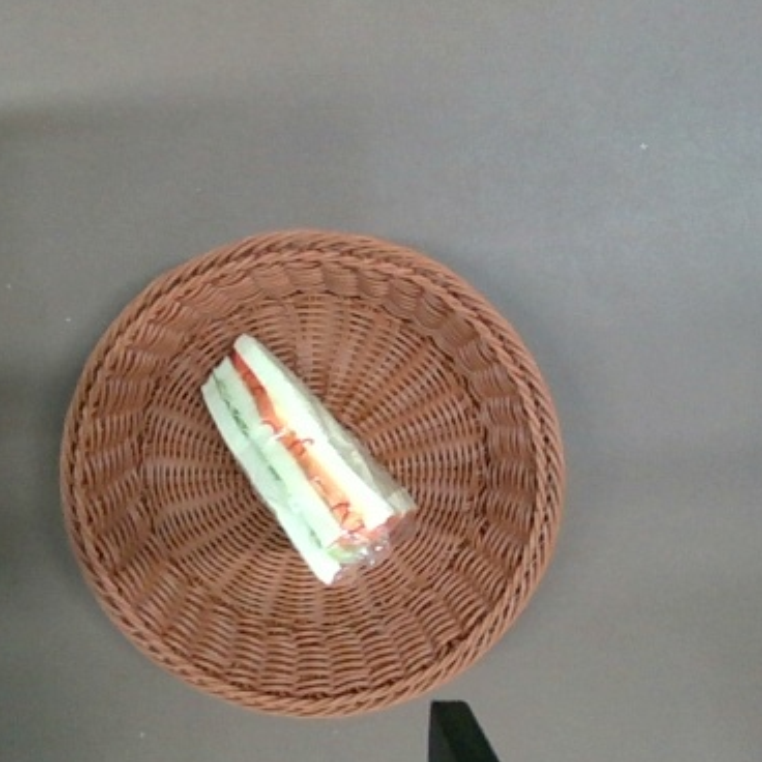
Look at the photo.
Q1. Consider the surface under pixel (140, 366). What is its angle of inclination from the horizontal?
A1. Approximately 62°

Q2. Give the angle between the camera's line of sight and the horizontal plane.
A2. Approximately 81°

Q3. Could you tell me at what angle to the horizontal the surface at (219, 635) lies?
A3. Approximately 54°

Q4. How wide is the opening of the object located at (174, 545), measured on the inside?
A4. Approximately 27.3 cm

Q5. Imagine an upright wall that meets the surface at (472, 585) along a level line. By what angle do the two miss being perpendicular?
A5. Approximately 56°

